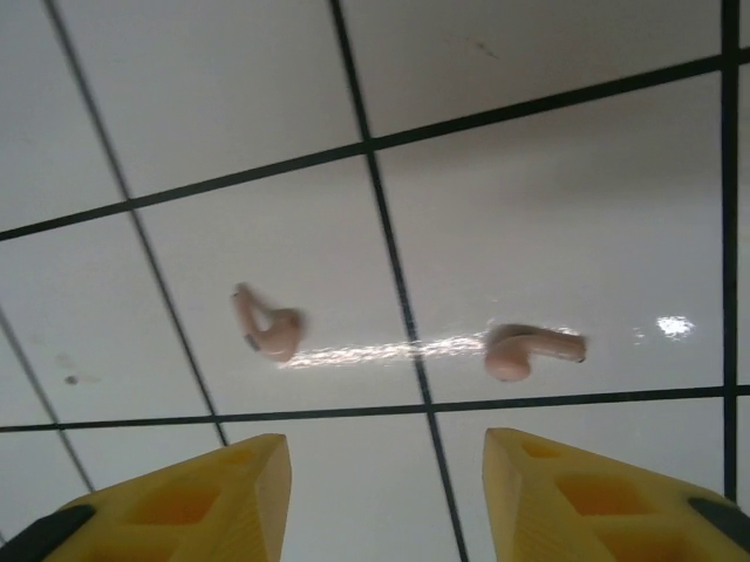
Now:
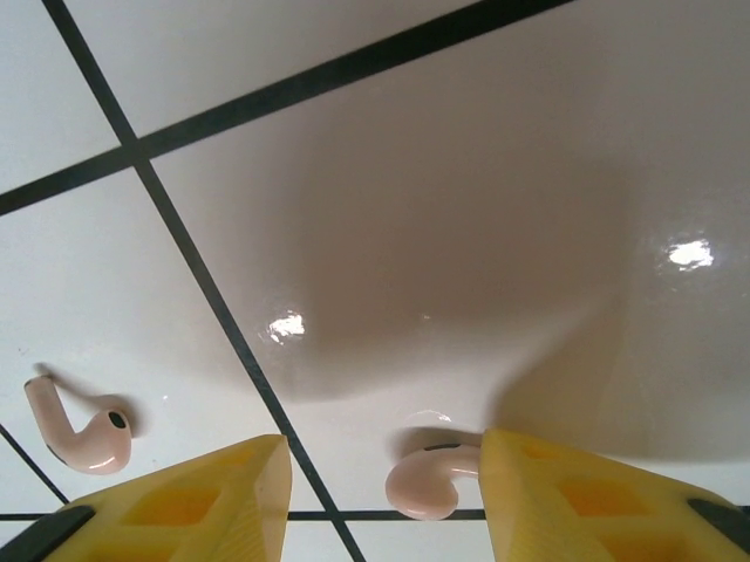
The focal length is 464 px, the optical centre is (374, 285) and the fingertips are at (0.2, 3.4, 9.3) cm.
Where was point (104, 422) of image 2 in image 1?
[285, 324]
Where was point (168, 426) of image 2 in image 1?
[326, 328]
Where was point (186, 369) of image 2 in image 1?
[346, 290]
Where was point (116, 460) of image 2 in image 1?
[288, 351]
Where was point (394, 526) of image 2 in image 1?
[473, 413]
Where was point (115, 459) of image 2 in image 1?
[288, 350]
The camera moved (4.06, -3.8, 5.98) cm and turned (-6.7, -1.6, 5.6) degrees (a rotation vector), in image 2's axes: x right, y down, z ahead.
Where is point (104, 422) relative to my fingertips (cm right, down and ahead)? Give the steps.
In image 1: (285, 324)
Lens distortion: small
With the camera's turn undone = (285, 324) rotated by (6.7, 1.6, -5.6) degrees = (300, 277)
Parallax in x = 300 - 104 = 196 px
Pixels from centre = 300 - 374 = -74 px
Depth = (focal length * move right - pixels from centre * move ahead) / parallax = (464 * 4.06 - (-74) * 5.98) / 196 = (1883.84 - (-442.52)) / 196 = 2326.36 / 196 = 11.9 cm
Right of the camera = (x - centre x) * depth / focal length = (104 - 374) * 11.9 / 464 = -6.9 cm
Down from the camera = (y - centre y) * depth / focal length = (422 - 285) * 11.9 / 464 = 3.5 cm
Offset = (right, down, depth) - fingertips = (-6.9, 3.5, 11.9) - (0.2, 3.4, 9.3) = (-7.1, 0.1, 2.6) cm
Is that point where the fingertips would close? no
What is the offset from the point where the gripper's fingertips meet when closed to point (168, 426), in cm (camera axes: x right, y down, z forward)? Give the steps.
In image 1: (326, 328)
Lens distortion: small
With the camera's turn undone = (326, 328) rotated by (6.7, 1.6, -5.6) degrees = (341, 277)
Parallax in x = 341 - 168 = 173 px
Pixels from centre = 341 - 374 = -33 px
Depth = (focal length * move right - pixels from centre * move ahead) / parallax = (464 * 4.06 - (-33) * 5.98) / 173 = (1883.84 - (-197.34)) / 173 = 2081.18 / 173 = 12.0 cm
Right of the camera = (x - centre x) * depth / focal length = (168 - 374) * 12.0 / 464 = -5.3 cm
Down from the camera = (y - centre y) * depth / focal length = (426 - 285) * 12.0 / 464 = 3.6 cm
Offset = (right, down, depth) - fingertips = (-5.3, 3.6, 12.0) - (0.2, 3.4, 9.3) = (-5.5, 0.2, 2.7) cm
Is that point where the fingertips would close? no
